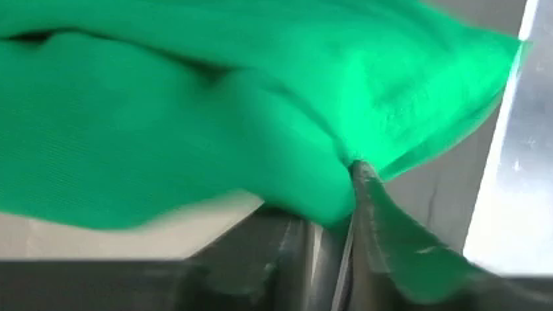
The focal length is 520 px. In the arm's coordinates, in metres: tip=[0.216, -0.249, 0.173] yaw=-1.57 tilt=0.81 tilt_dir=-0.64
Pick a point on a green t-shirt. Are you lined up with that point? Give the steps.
Green t-shirt: pixel (164, 84)
Going straight down, the gripper lands at: (176, 82)
Error right in the image ≈ -0.026 m
Error up in the image ≈ 0.016 m
Image right, in the arm's axes = (cos(yaw), sin(yaw)) = (cos(-1.57), sin(-1.57)) = (0.001, -1.000)
Image up, in the arm's axes = (-sin(yaw), cos(yaw)) = (1.000, 0.001)
Move = error right × image right + error up × image up = -0.026 × (0.001, -1.000) + 0.016 × (1.000, 0.001) = (0.016, 0.026) m
Target = tip + move = (0.216, -0.249) + (0.016, 0.026) = (0.232, -0.223) m
Length of the move = √(0.016² + 0.026²) = 0.031 m
Lined up (within 0.02 m)? 0.031 ≥ 0.02, so no
